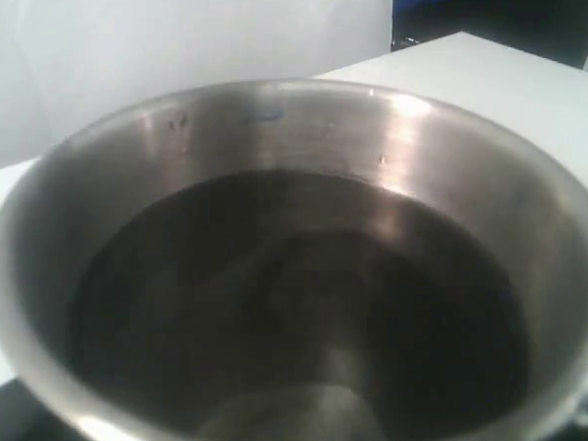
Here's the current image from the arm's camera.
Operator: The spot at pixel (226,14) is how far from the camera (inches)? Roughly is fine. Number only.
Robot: 18
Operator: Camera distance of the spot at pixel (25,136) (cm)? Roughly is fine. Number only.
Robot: 40
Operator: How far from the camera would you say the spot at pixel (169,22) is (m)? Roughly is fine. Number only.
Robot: 0.42
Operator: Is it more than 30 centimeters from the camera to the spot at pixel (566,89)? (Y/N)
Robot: Y
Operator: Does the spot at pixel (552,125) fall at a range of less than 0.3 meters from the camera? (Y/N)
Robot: N
